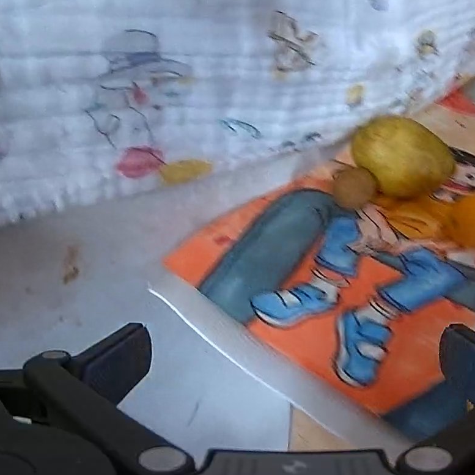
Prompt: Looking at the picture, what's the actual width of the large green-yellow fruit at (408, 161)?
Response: 6.2 centimetres

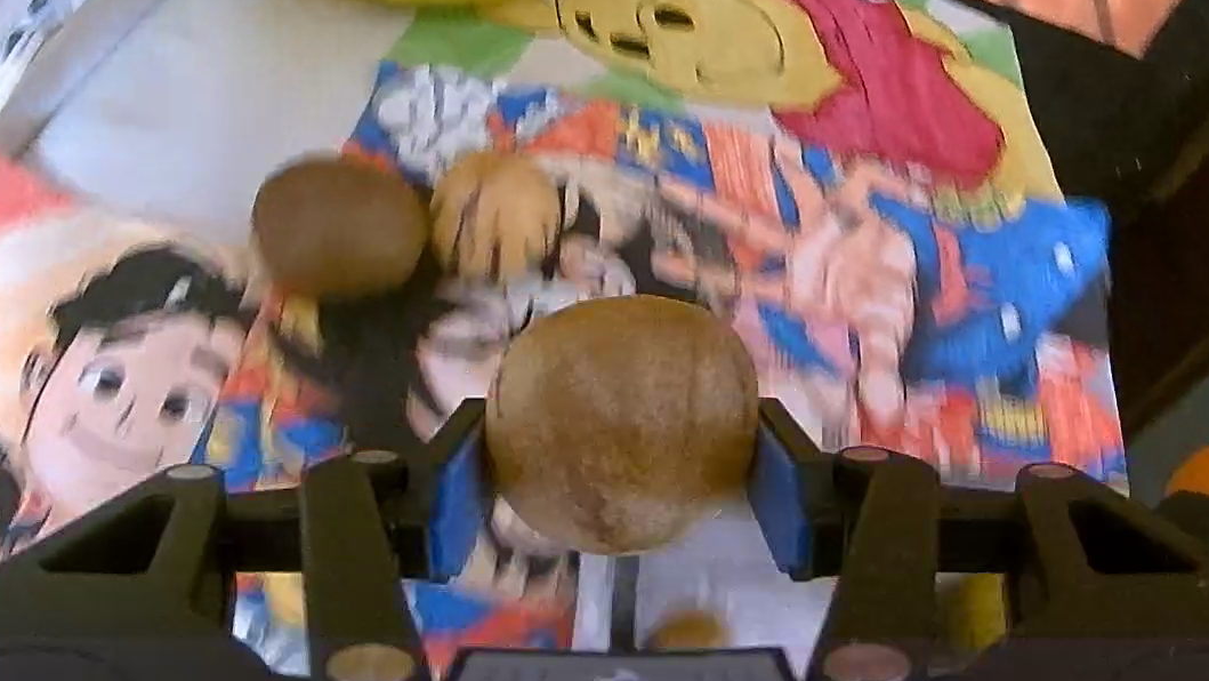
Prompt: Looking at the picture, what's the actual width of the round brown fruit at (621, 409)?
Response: 4.3 centimetres

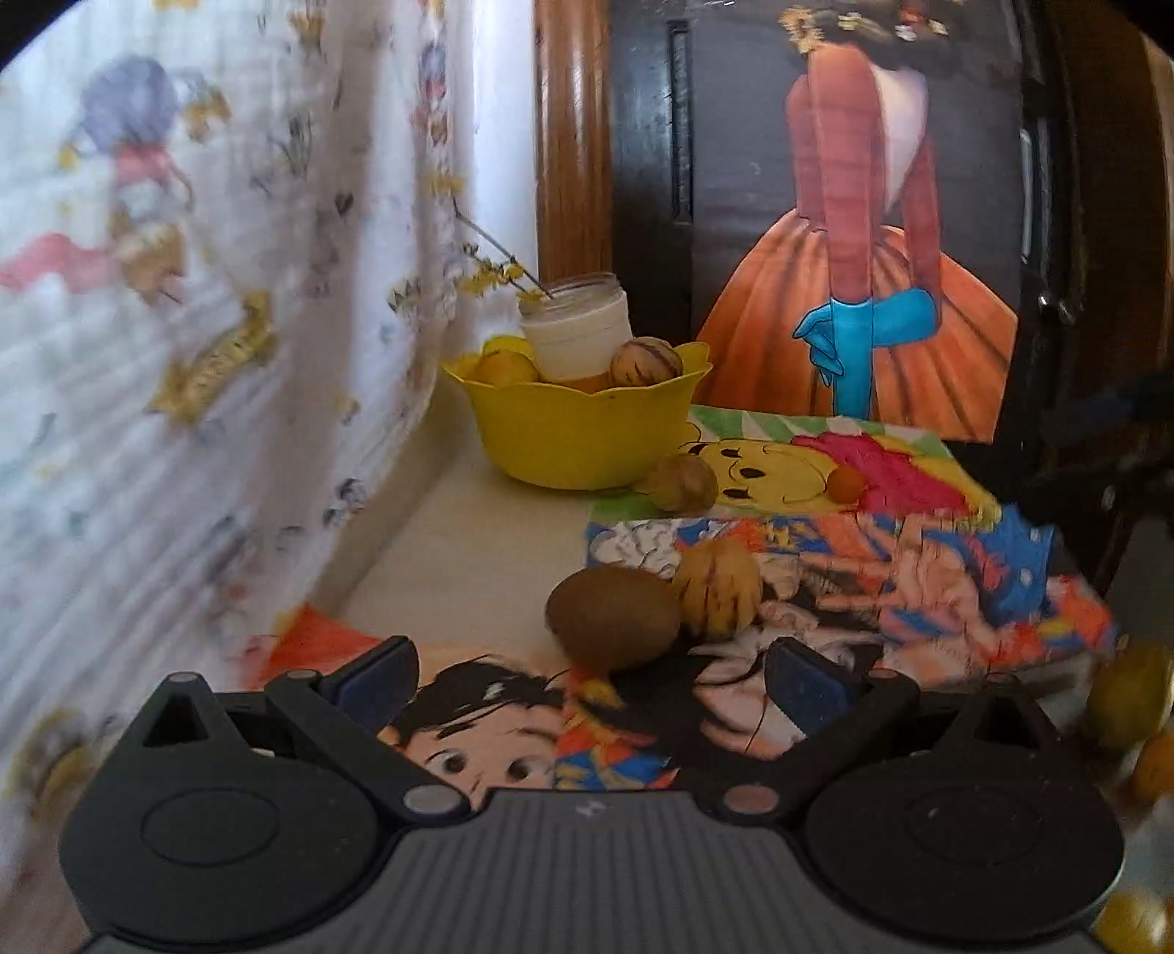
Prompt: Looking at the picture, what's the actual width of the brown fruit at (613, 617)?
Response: 6.0 centimetres

